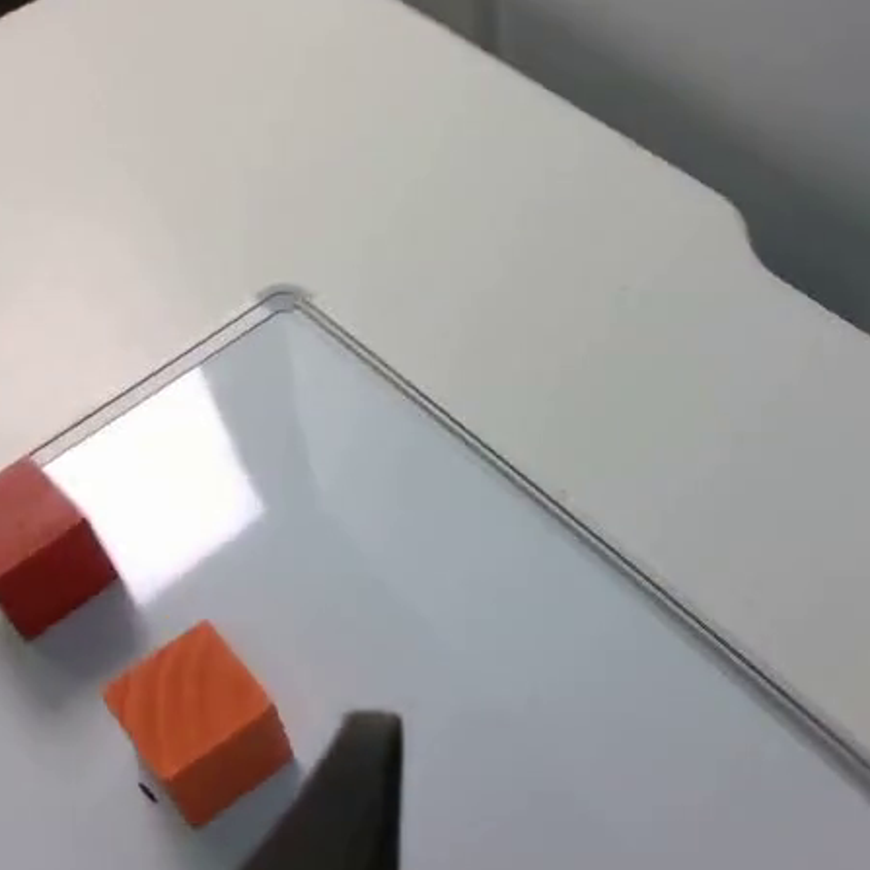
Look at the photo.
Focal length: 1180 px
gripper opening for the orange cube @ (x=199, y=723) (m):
0.051
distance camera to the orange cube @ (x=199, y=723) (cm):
44.4
